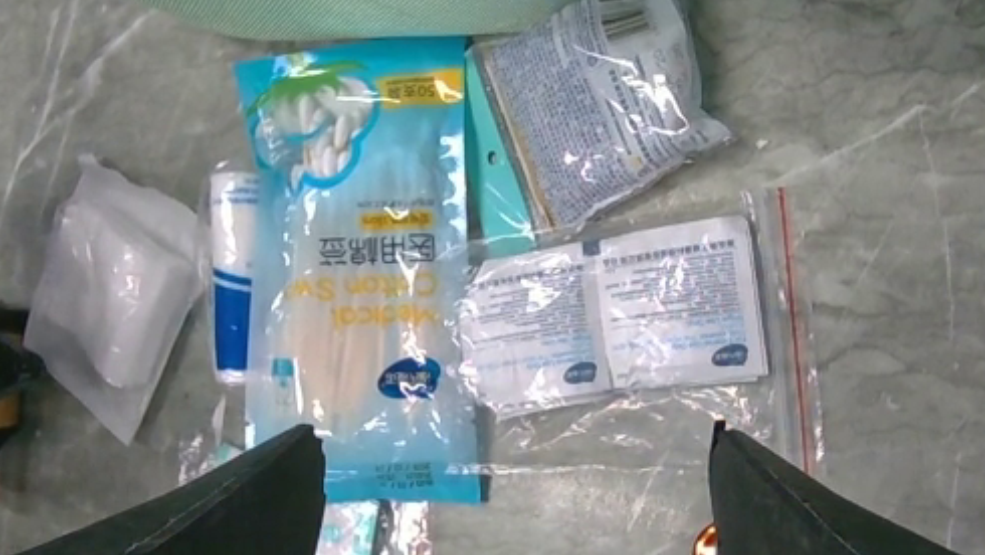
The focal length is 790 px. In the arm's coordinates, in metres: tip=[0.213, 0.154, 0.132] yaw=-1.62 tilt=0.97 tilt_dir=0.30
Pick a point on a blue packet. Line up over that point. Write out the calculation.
Blue packet: at (356, 127)
Where the gripper would land: (697, 408)
Error right in the picture ≈ -0.122 m
Error up in the picture ≈ 0.100 m
Picture right, in the arm's axes = (cos(yaw), sin(yaw)) = (cos(-1.62), sin(-1.62)) = (-0.049, -0.999)
Picture up, in the arm's axes = (-sin(yaw), cos(yaw)) = (0.999, -0.049)
Move = error right * picture right + error up * picture up = -0.122 * (-0.049, -0.999) + 0.100 * (0.999, -0.049) = (0.106, 0.117) m
Goal = tip + move = (0.213, 0.154) + (0.106, 0.117) = (0.319, 0.271) m
Length of the move = sqrt(0.106^2 + 0.117^2) = 0.158 m
Lined up before the move (within 0.02 m)? 0.158 >= 0.02, so no
